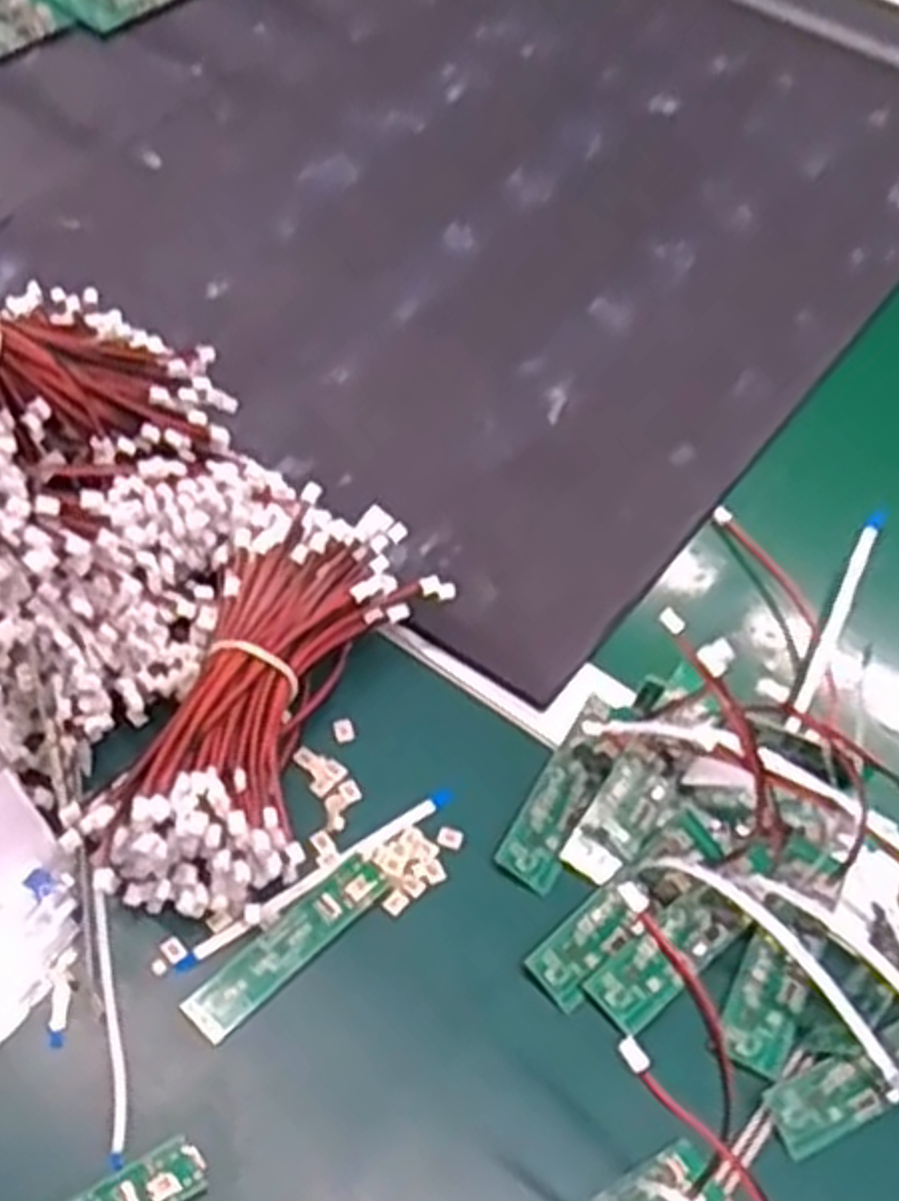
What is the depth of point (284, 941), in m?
0.433
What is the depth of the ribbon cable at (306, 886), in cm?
44.9
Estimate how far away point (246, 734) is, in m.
0.434
